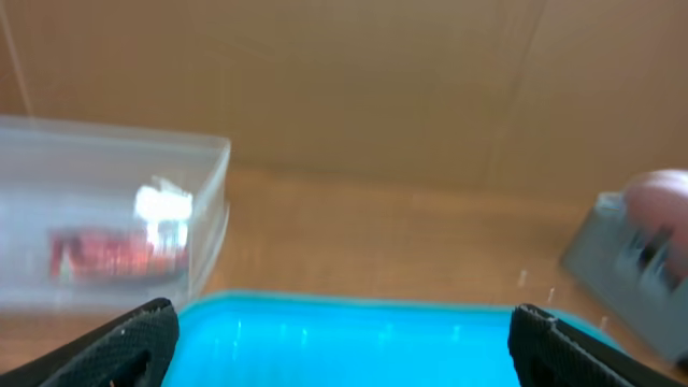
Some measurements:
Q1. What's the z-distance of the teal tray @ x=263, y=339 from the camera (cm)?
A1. 29.8

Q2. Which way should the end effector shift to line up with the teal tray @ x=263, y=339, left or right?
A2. left

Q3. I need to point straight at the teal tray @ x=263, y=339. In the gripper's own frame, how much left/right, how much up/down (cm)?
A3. 6.9 to the left; 17.0 down

